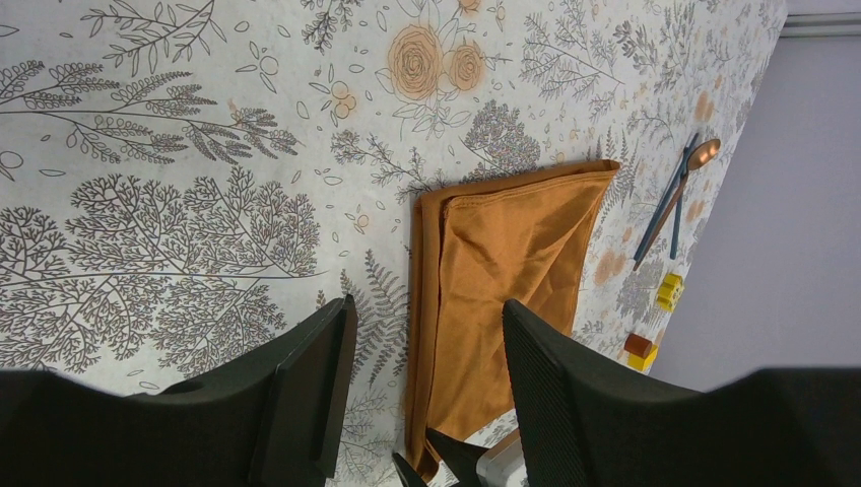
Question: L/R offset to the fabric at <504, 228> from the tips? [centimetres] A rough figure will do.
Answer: right by 6

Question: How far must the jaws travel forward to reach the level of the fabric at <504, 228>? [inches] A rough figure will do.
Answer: 6

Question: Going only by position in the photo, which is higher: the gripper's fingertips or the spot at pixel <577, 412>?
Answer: the gripper's fingertips

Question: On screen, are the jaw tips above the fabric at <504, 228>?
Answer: no

